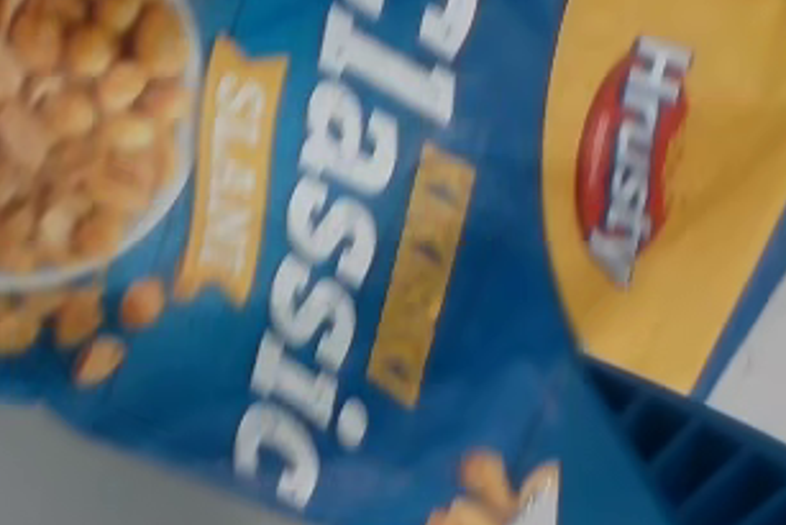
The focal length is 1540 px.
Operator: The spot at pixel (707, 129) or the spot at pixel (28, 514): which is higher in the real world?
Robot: the spot at pixel (707, 129)
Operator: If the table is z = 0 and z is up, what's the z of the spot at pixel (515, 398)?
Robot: 31mm
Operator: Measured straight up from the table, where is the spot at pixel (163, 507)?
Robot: 0mm
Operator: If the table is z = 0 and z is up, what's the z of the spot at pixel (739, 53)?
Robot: 31mm
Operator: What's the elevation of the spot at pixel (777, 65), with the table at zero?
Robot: 32mm
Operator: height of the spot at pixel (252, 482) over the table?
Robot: 21mm
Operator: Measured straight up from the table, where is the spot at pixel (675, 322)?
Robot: 35mm
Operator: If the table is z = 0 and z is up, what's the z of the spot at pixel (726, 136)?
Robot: 32mm
